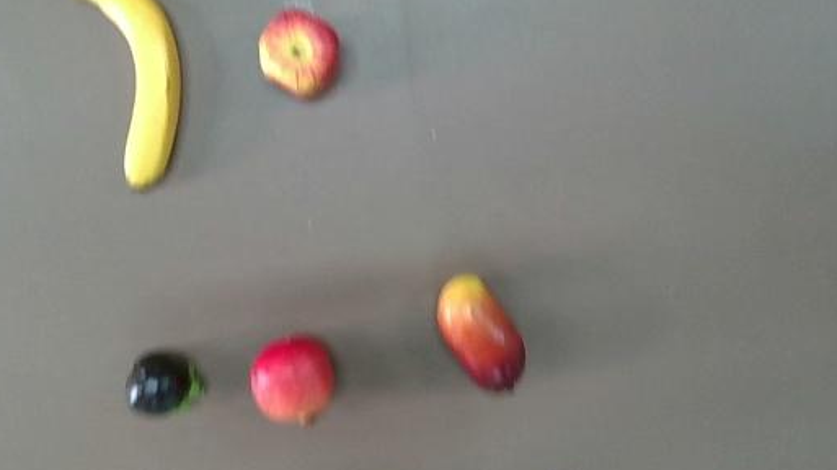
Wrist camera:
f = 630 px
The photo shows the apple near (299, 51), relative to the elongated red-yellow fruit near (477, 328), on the left.
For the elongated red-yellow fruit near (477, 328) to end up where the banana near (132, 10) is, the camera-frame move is 30.4 centimetres left, 28.2 centimetres up and 4.0 centimetres back.
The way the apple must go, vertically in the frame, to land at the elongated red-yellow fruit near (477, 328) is down.
